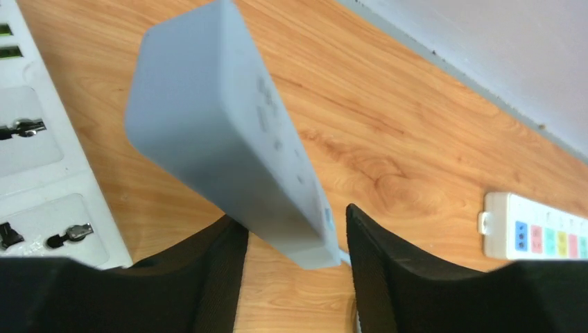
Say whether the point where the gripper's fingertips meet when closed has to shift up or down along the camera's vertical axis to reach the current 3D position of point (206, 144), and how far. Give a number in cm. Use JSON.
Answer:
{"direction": "up", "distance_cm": 2.4}

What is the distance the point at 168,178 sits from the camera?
0.184 metres

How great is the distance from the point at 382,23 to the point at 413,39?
0.186 ft

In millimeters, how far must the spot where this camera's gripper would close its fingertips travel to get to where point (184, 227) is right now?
81

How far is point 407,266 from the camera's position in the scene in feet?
0.236

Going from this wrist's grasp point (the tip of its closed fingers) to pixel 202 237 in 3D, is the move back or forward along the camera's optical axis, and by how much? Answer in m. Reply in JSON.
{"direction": "back", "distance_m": 0.054}

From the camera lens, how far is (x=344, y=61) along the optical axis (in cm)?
26.9

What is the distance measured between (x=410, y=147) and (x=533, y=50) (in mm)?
197

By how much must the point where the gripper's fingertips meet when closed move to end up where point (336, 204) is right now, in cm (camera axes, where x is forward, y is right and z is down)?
(10.1, 3.2, 1.0)

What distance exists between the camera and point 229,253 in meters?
0.094

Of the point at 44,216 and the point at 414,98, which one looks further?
the point at 414,98

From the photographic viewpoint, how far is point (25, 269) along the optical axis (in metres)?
0.034

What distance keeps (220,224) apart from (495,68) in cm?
42.2

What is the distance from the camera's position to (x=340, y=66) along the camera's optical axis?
0.872 ft

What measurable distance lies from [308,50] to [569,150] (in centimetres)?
61.3

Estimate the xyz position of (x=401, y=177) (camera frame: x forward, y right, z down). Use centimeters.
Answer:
(29.6, 10.1, 0.8)

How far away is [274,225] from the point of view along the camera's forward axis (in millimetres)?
112

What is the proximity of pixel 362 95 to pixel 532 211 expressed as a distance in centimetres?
28.5

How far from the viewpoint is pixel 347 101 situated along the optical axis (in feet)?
0.876

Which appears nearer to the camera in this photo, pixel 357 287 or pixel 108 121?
pixel 357 287

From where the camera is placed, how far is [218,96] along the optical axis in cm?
5.5

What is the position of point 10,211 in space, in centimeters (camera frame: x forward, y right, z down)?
(12.2, -11.9, 1.7)

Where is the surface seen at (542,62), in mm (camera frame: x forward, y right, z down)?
(360, 296, -131)

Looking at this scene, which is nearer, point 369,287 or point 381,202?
point 369,287

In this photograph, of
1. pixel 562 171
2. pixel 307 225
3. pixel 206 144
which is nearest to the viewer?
pixel 206 144

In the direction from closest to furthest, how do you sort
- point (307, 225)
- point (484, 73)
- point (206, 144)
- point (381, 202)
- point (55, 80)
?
point (206, 144) → point (307, 225) → point (55, 80) → point (381, 202) → point (484, 73)

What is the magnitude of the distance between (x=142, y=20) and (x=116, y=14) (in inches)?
0.55
